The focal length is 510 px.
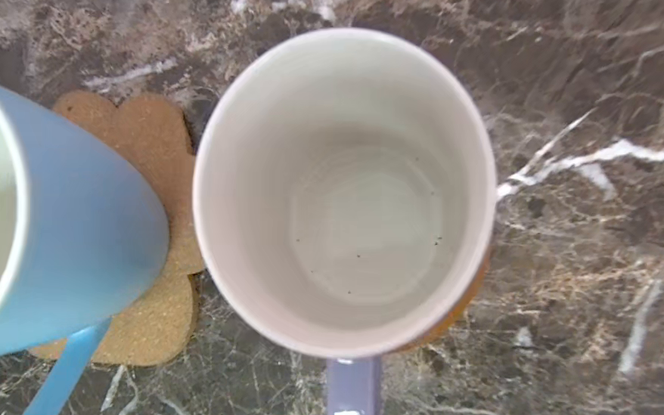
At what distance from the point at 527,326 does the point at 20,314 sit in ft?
0.623

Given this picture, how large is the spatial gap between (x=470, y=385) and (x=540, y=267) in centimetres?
5.9

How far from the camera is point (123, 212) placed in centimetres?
19.3

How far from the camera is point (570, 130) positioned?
0.228m

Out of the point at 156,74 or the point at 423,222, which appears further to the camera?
the point at 156,74

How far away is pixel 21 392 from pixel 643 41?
333mm

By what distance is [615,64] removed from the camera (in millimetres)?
228

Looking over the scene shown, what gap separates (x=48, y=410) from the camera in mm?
193

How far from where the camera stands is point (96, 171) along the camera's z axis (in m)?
0.182

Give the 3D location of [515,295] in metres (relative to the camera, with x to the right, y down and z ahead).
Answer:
(0.084, 0.038, 0.223)

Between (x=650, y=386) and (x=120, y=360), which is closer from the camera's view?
(x=650, y=386)

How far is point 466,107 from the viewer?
14.2 cm

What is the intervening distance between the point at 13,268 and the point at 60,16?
0.590ft

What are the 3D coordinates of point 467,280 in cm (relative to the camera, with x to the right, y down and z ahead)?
(3.8, 1.9, 13.8)

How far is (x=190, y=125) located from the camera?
0.258m

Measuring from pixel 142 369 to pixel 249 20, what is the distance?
166mm

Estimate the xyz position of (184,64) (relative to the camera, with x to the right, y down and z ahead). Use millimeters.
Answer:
(-71, -65, 262)

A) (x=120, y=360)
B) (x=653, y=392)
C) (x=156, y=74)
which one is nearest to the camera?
(x=653, y=392)

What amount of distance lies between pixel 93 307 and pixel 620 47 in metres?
0.244

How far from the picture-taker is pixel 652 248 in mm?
216

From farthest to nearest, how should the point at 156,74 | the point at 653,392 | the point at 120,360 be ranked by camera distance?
1. the point at 156,74
2. the point at 120,360
3. the point at 653,392

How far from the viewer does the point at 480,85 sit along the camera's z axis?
237 mm

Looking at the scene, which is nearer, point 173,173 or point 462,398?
point 462,398
